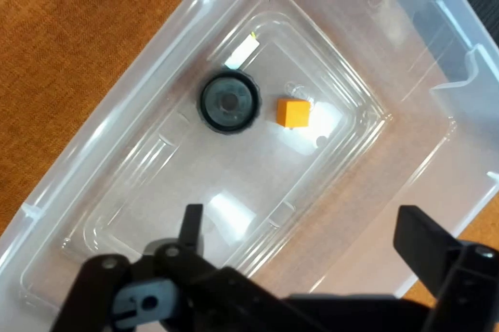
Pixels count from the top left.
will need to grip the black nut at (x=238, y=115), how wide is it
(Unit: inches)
From the image, the width of the black nut at (x=238, y=115) is estimated at 2.3 inches.
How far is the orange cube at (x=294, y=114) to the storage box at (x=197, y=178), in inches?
A straight line from the orange cube at (x=294, y=114) to the storage box at (x=197, y=178) would be 4.6 inches long.
